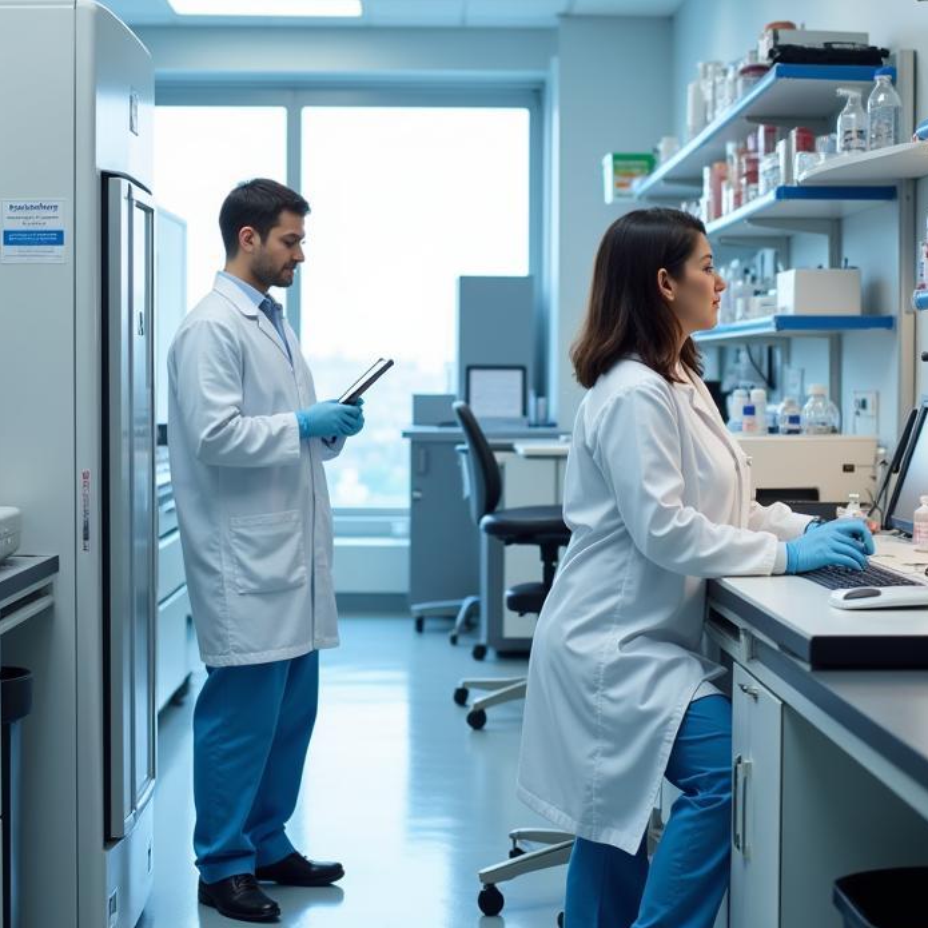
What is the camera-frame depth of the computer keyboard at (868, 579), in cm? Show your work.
Edge pixels: (802, 578), (920, 583)
Physical span parallel to the image plane ≈ 18.3 cm
Apparent span = √((920 - 802)² + (583 - 578)²) = 118 px
Focal length ≈ 1380 px
Distance = focal length × physical span / apparent span = 1380 × 18.3 / 118 = 214.0 cm
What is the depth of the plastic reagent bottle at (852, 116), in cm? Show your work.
Edge pixels: (850, 87), (850, 152)
Physical span parallel to the image plane ≈ 14.8 cm
Apparent span = 152 - 87 = 65 px
Distance = focal length × physical span / apparent span = 1380 × 14.8 / 65 = 314.2 cm
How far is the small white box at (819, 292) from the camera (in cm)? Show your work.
Edge pixels: (775, 292), (862, 292)
Physical span parallel to the image plane ≈ 22.5 cm
Apparent span = 862 - 775 = 87 px
Distance = focal length × physical span / apparent span = 1380 × 22.5 / 87 = 356.9 cm
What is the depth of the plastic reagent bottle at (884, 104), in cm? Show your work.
Edge pixels: (883, 68), (884, 147)
Physical span parallel to the image plane ≈ 18.7 cm
Apparent span = √((884 - 883)² + (147 - 68)²) = 79 px
Distance = focal length × physical span / apparent span = 1380 × 18.7 / 79 = 326.7 cm
